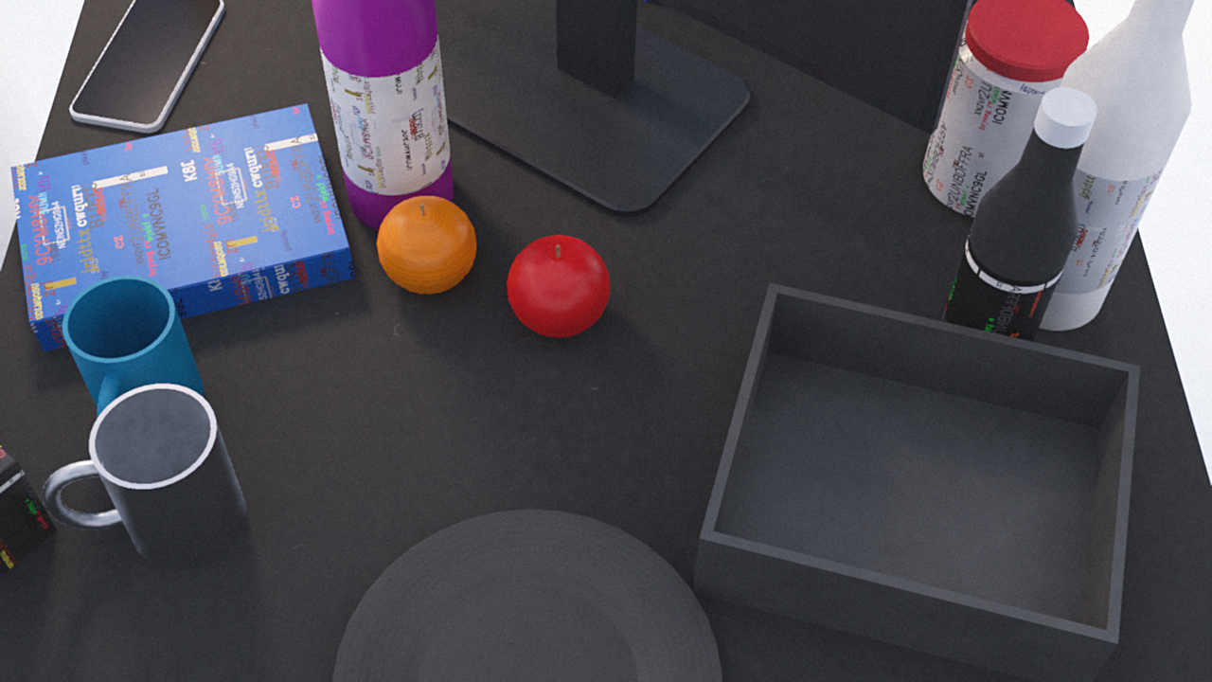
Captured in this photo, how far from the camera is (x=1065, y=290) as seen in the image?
97.8cm

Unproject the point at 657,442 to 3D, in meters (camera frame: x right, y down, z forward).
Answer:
(0.033, 0.065, 0.954)

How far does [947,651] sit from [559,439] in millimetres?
273

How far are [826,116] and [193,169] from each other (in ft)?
1.539

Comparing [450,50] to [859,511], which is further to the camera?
[450,50]

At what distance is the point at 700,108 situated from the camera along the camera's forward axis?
1.120 m

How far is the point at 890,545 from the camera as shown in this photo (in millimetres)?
909

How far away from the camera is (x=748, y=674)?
860 mm

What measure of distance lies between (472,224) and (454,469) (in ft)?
0.673

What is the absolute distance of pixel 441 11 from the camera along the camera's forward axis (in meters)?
1.195

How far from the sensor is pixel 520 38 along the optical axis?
1163mm

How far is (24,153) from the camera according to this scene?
1520 mm

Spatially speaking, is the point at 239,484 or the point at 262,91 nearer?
the point at 239,484

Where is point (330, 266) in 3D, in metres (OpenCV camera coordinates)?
(-0.188, -0.051, 1.014)

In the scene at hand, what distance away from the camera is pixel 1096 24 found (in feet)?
7.035

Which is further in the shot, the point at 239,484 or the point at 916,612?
the point at 239,484

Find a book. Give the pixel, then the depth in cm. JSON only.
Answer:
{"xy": [183, 218], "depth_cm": 101.9}

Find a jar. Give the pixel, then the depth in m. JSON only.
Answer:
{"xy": [999, 93], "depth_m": 0.971}

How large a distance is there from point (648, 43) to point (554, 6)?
0.280 feet
